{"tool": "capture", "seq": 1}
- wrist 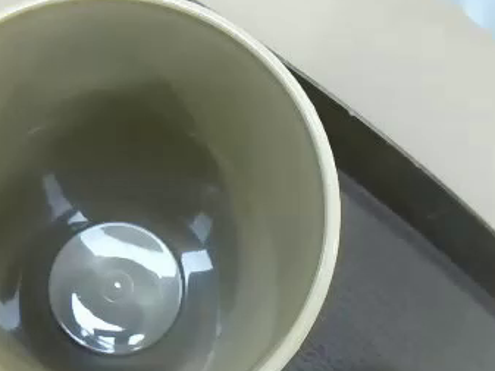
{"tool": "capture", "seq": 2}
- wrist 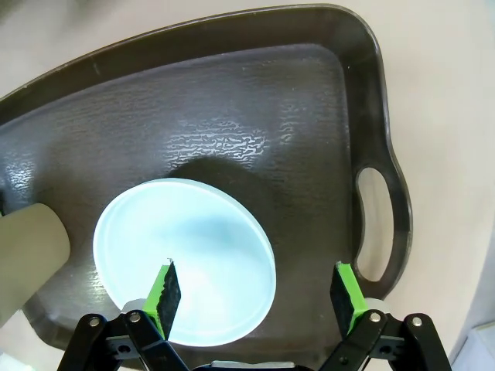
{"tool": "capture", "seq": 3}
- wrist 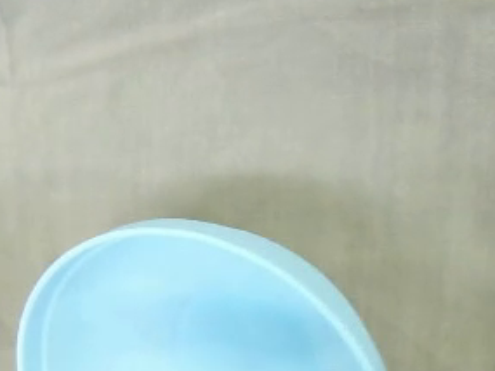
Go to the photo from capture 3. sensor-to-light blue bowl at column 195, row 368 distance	0.18m.
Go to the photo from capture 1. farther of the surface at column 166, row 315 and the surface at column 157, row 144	The surface at column 166, row 315.
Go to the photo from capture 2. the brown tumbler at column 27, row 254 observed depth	0.17m.
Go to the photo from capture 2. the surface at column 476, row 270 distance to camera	0.20m.
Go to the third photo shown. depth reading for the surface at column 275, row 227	0.20m.
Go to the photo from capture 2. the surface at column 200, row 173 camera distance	0.19m.
